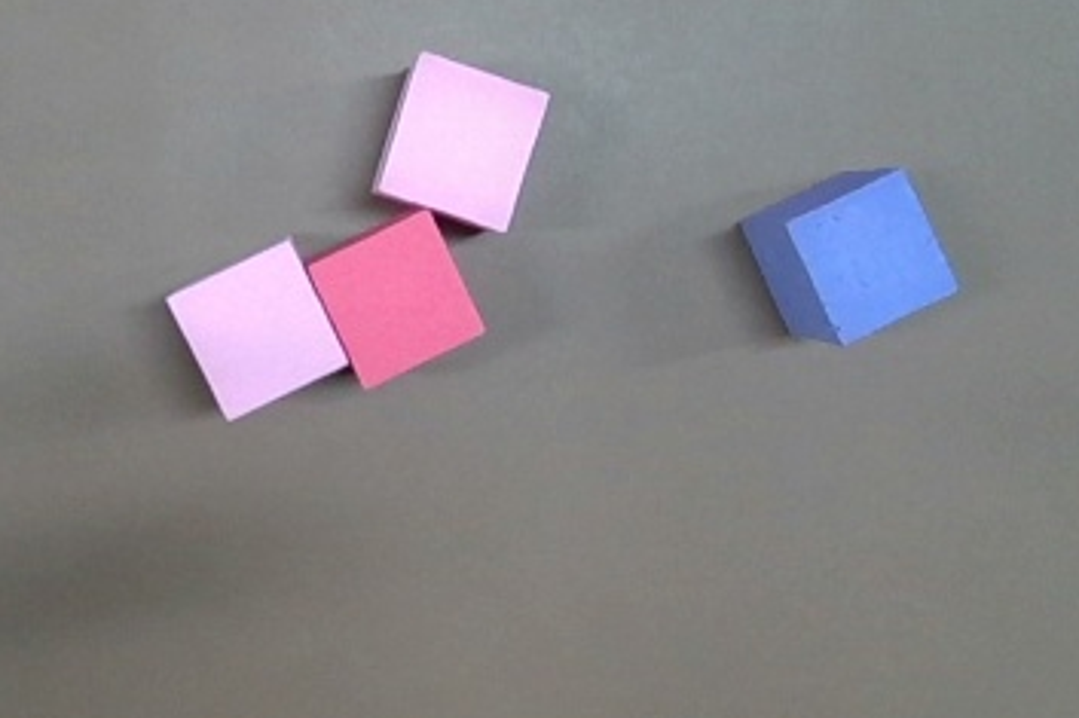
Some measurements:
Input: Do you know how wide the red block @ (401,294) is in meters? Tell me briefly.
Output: Roughly 0.058 m.
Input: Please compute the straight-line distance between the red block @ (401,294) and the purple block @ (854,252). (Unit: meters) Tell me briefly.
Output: Best guess: 0.199 m.
